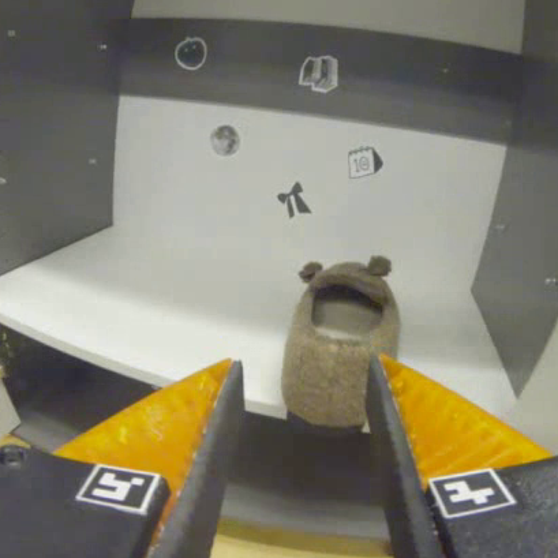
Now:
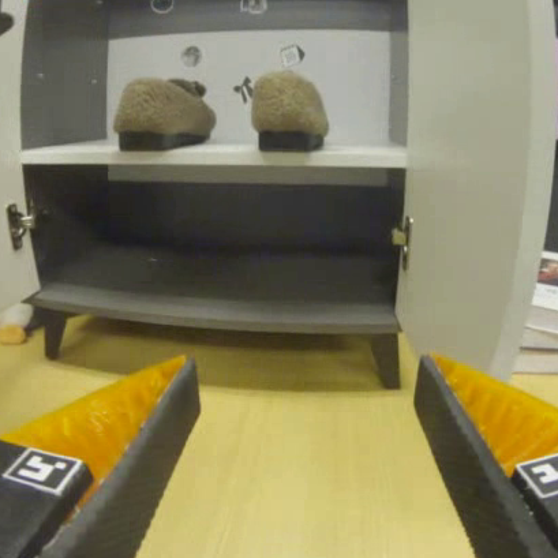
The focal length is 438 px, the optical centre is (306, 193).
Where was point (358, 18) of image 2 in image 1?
[463, 119]
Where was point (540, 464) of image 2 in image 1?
on the gripper
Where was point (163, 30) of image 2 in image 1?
[189, 95]
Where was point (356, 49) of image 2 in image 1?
[454, 166]
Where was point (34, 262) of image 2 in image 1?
[8, 404]
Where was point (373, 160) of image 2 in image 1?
hidden
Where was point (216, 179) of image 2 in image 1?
hidden
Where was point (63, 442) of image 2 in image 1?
on the gripper
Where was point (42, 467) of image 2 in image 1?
on the gripper
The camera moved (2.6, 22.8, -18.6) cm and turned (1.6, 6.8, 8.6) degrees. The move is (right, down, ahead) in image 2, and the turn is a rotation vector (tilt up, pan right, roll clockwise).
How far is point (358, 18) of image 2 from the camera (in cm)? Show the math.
In image 1: (463, 119)
Lens distortion: too large to triangulate
Depth ~ 67.3 cm
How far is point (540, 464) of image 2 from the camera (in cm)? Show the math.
In image 1: it moves with the camera, so can't triangulate
Depth ~ 6.8 cm
